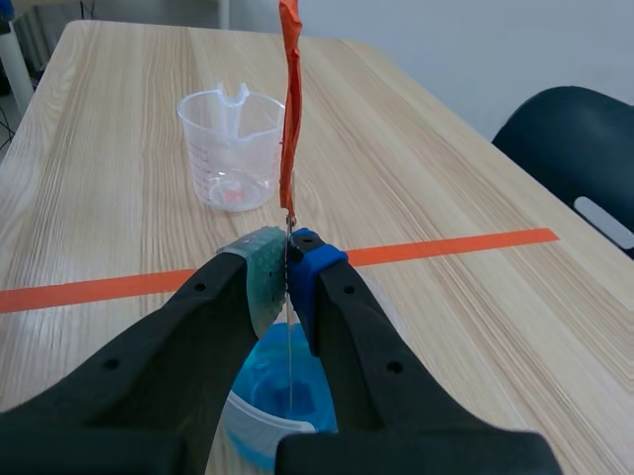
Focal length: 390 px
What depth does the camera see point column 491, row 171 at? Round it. The depth is 0.53 m.
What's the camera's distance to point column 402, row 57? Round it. Around 0.94 m.
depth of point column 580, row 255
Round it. The camera is 0.41 m from point column 580, row 255.
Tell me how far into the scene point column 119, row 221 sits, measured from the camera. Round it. Roughly 0.34 m from the viewpoint.
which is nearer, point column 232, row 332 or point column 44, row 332 Pretty sure it's point column 232, row 332.
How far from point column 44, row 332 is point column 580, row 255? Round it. Estimated: 0.49 m.
